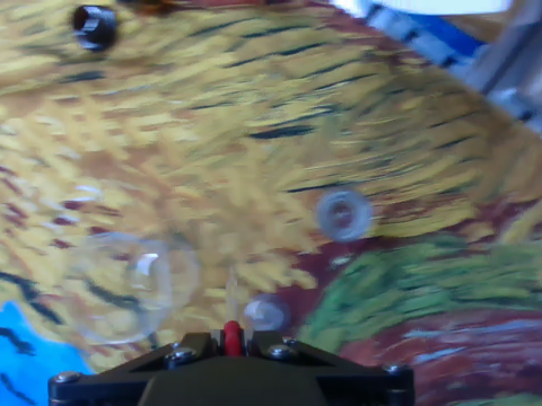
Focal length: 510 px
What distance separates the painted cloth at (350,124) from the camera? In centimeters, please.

Approximately 47.4 centimeters.

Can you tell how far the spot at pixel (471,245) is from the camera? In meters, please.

The depth is 0.462 meters.

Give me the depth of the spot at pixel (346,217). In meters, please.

The depth is 0.473 meters.

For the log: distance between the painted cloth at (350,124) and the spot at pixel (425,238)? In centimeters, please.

That's roughly 12.3 centimeters.

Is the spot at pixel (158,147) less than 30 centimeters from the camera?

Nope.

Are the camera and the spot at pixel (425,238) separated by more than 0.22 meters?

Yep.

